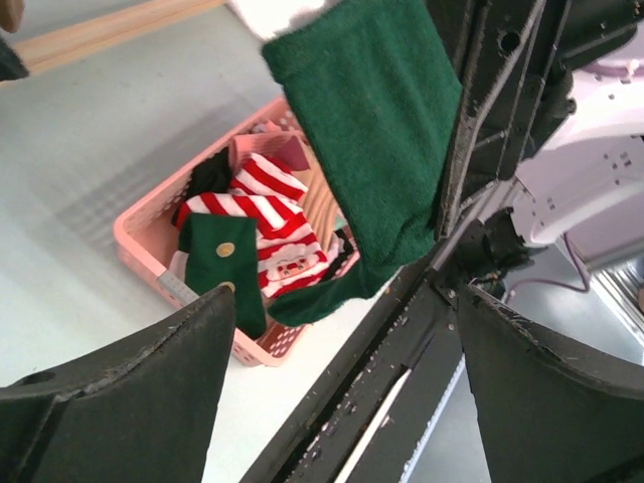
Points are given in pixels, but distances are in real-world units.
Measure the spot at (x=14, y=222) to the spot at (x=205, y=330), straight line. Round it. Straight-line distance, the spot at (x=14, y=222) to the spot at (x=205, y=330): 43 cm.
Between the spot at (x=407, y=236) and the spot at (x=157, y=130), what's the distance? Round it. A string stretched from the spot at (x=407, y=236) to the spot at (x=157, y=130) would measure 50 cm.
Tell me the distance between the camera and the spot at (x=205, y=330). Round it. The photo places the spot at (x=205, y=330) at a depth of 12 cm.
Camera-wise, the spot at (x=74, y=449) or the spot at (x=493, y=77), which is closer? Of the spot at (x=74, y=449) and the spot at (x=493, y=77), the camera is closer to the spot at (x=74, y=449).
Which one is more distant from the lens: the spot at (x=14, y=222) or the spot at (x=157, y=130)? Of the spot at (x=14, y=222) and the spot at (x=157, y=130), the one sitting further away is the spot at (x=157, y=130).
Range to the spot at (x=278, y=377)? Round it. Along the camera's viewing axis, the spot at (x=278, y=377) is 51 cm out.
